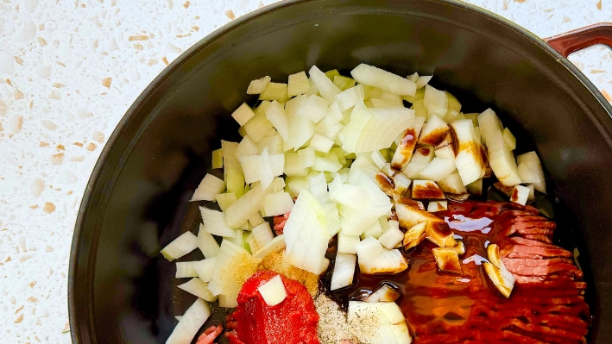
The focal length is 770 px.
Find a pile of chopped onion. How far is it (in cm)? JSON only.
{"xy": [341, 187], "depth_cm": 35.3}
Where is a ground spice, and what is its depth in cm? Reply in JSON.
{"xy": [342, 340], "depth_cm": 34.9}
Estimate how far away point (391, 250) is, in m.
0.355
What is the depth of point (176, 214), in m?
0.378
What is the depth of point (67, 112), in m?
0.367
